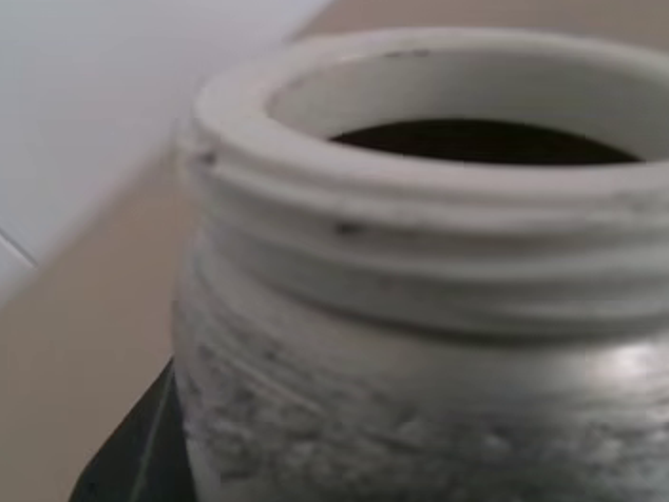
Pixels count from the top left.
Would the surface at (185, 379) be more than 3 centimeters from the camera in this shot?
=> Yes
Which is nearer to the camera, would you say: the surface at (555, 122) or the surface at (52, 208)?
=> The surface at (555, 122)
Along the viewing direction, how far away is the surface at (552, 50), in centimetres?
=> 6.7 centimeters
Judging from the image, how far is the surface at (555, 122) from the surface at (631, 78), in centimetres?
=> 0.7 centimeters
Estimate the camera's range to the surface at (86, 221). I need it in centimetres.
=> 52.5 centimeters
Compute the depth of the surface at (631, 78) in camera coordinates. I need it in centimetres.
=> 6.3 centimeters
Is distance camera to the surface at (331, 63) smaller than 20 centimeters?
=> Yes
